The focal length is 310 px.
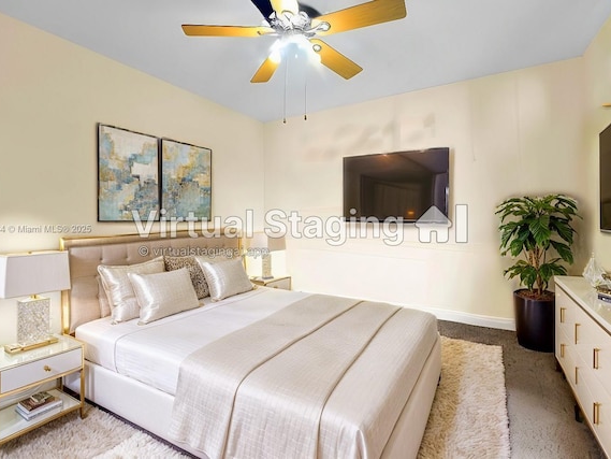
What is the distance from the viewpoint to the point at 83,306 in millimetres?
2405

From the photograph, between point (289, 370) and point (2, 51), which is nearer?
point (289, 370)

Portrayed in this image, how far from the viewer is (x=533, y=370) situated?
104 inches

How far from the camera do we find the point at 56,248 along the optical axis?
2.42 m

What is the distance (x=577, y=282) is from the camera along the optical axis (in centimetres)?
248

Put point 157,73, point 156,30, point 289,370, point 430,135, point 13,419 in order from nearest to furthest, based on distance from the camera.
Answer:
1. point 289,370
2. point 13,419
3. point 156,30
4. point 157,73
5. point 430,135

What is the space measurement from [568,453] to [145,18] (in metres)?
3.85

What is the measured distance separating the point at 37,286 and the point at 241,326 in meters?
1.31

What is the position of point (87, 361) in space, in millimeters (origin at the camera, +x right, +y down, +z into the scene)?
(-1524, 922, 2181)

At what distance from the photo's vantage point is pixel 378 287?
165 inches

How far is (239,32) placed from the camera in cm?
205

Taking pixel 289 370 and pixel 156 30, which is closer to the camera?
pixel 289 370

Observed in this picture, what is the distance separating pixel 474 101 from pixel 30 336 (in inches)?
178

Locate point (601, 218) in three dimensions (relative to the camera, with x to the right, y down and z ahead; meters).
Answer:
(2.29, -0.08, 2.46)

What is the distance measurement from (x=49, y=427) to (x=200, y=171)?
2610 millimetres

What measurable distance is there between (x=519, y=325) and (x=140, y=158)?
402 centimetres

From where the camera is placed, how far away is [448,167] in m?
3.67

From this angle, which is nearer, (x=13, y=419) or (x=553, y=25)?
(x=13, y=419)

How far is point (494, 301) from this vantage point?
11.6ft

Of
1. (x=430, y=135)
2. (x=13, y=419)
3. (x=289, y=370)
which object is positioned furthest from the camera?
(x=430, y=135)

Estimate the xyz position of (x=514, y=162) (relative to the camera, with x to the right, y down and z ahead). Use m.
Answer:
(2.24, -0.71, 3.39)

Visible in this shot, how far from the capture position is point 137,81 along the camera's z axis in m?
3.00

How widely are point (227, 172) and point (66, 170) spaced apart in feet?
6.29
